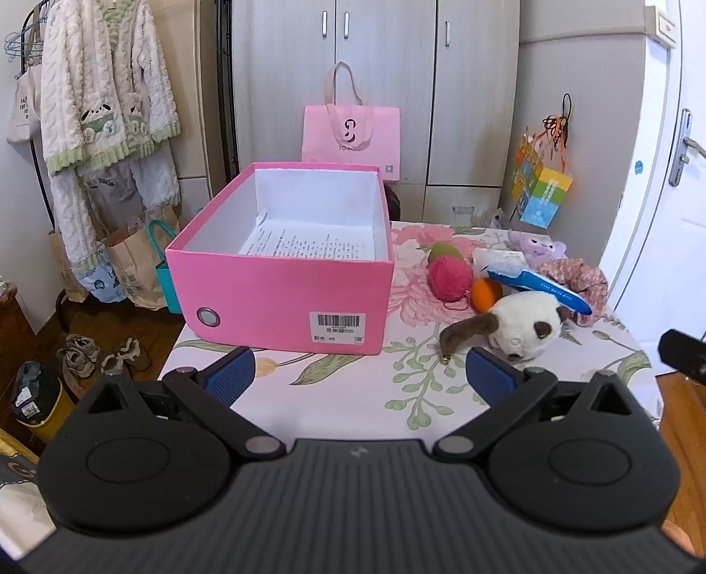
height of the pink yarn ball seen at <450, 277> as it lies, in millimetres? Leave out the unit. 41
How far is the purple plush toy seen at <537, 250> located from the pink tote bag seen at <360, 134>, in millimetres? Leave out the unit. 729
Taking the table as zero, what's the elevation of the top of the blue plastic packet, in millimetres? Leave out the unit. 81
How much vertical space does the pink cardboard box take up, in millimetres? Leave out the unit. 110
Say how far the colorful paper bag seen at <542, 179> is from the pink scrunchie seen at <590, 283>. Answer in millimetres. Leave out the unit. 582
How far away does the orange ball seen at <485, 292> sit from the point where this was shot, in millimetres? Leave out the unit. 362
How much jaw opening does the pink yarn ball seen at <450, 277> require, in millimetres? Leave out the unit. 55
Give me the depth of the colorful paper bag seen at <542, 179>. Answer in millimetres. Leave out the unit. 804
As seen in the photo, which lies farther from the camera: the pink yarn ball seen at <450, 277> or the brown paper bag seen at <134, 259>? brown paper bag
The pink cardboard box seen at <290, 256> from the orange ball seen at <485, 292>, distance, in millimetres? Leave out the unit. 231
